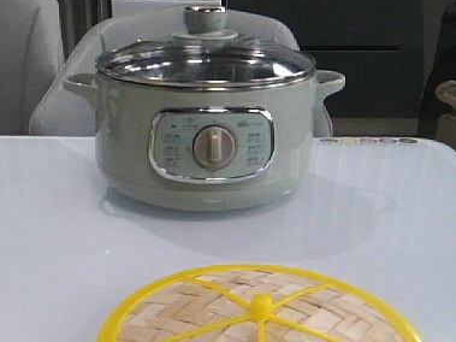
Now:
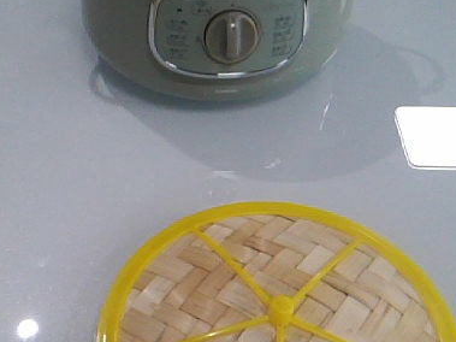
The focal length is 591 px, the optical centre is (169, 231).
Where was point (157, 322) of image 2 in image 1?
[151, 329]
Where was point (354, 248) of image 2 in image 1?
[325, 288]
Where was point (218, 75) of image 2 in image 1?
[206, 180]
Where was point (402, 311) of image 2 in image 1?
[371, 323]
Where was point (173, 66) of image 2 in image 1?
[169, 173]
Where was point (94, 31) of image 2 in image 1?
[104, 161]
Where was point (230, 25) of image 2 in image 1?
[213, 137]
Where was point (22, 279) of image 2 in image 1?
[28, 320]
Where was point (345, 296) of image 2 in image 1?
[319, 308]
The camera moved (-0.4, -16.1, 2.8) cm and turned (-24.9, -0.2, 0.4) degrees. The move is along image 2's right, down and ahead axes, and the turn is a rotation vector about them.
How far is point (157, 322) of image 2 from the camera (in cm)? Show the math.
Same point in image 1: (151, 329)
Lens distortion: small
Corrected for the turn = (151, 329) rotated by (24.9, 0.2, -0.4) degrees = (152, 67)
Parallax in y = 67 − 322 = -255 px
Pixels from centre = 67 − 231 = -164 px
Depth = (focal length × move down − pixels from centre × move ahead) ÷ parallax = (591 × (-16.1) − (-164) × 2.8) ÷ (-255) = (-9515.1 − (-459.2)) ÷ (-255) = -9055.9 ÷ (-255) = 35.5 cm
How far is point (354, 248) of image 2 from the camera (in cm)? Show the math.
Same point in image 1: (325, 288)
Lens distortion: small
Corrected for the turn = (325, 288) rotated by (24.9, 0.2, -0.4) degrees = (335, 22)
Parallax in y = 22 − 248 = -226 px
Pixels from centre = 22 − 231 = -209 px
Depth = (focal length × move down − pixels from centre × move ahead) ÷ parallax = (591 × (-16.1) − (-209) × 2.8) ÷ (-226) = (-9515.1 − (-585.2)) ÷ (-226) = -8929.9 ÷ (-226) = 39.5 cm
